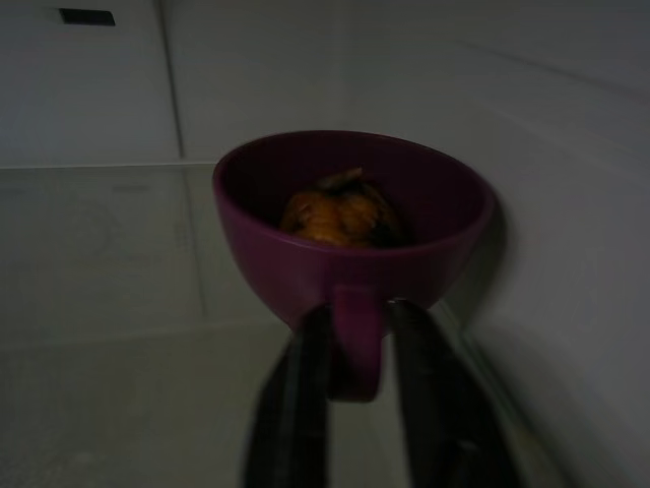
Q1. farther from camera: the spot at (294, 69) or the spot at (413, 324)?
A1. the spot at (294, 69)

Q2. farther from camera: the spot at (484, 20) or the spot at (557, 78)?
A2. the spot at (484, 20)

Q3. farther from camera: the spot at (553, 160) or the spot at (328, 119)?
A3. the spot at (328, 119)

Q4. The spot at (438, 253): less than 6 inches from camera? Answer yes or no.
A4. yes

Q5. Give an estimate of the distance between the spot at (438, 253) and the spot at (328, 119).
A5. 8.4 inches

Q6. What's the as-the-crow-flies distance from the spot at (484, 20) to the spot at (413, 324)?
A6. 4.7 inches

